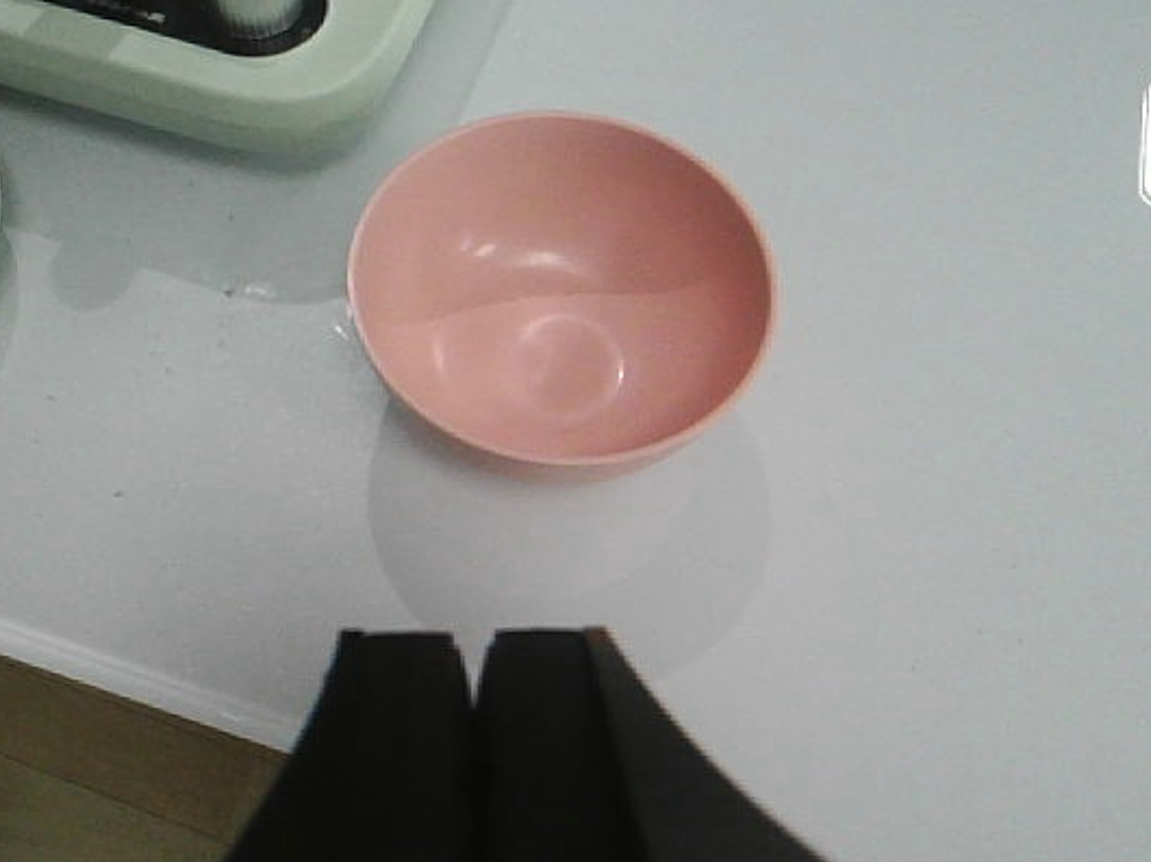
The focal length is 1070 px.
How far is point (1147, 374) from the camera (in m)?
0.394
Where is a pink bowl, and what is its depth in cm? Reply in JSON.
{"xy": [563, 285], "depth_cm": 38.9}
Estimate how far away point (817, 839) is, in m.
0.314
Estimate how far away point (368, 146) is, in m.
0.433
